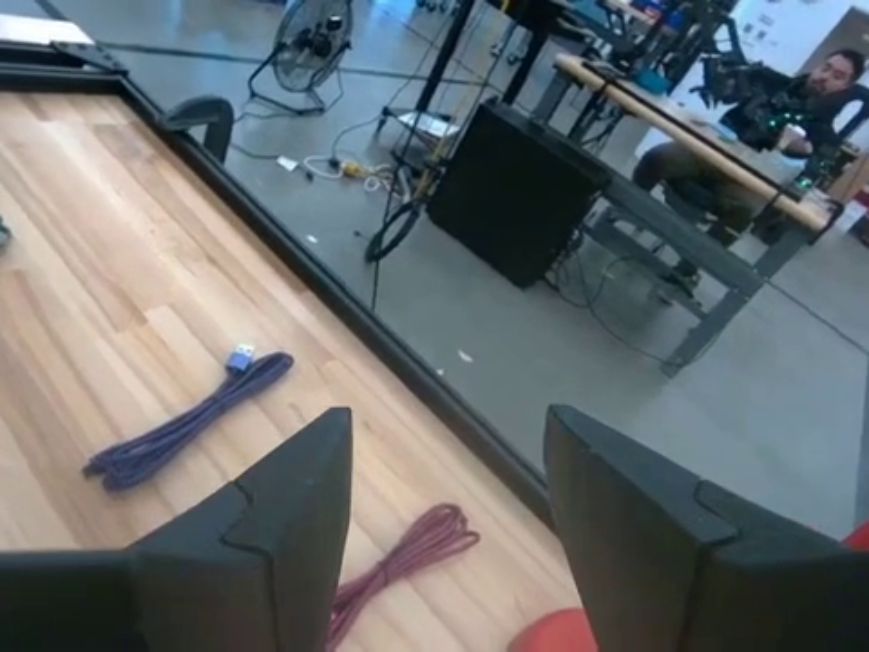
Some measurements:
Would the gripper have to move left or right to meet the plug seen at (241, 359)? Reply in plain English.
=> Compared with the jaws, the plug seen at (241, 359) is off to the left.
Give me the depth of the plug seen at (241, 359). Reply in plain English.
=> Measured from the camera, the plug seen at (241, 359) is 442 mm away.
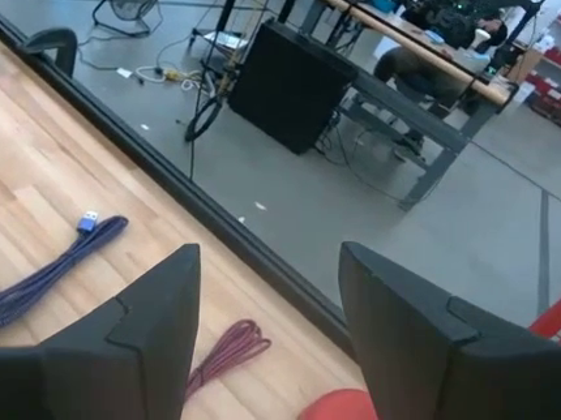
Would the gripper have to move left or right to meet the plug seen at (88, 222)? Reply in plain English.
=> Compared with the jaws, the plug seen at (88, 222) is off to the left.
Give me the depth of the plug seen at (88, 222). Reply in plain English.
=> Measured from the camera, the plug seen at (88, 222) is 428 mm away.
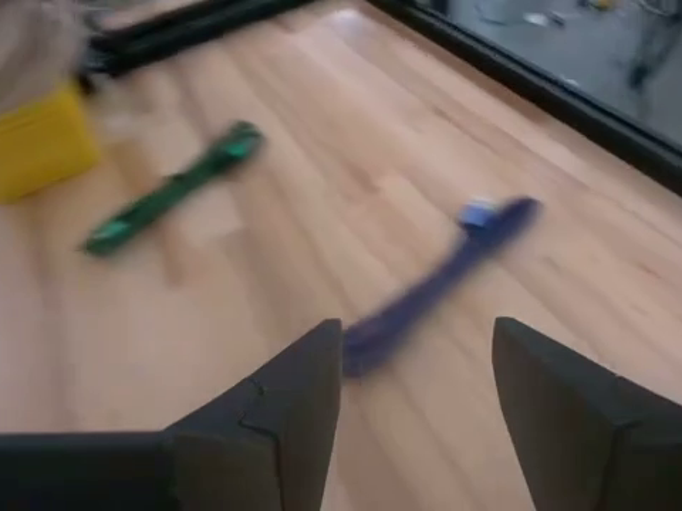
Would the gripper have to move left or right to meet the basket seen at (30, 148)? Reply in plain English.
=> Compared with the jaws, the basket is off to the left.
Give me the depth of the basket. Reply in plain English.
=> Measured from the camera, the basket is 362 mm away.
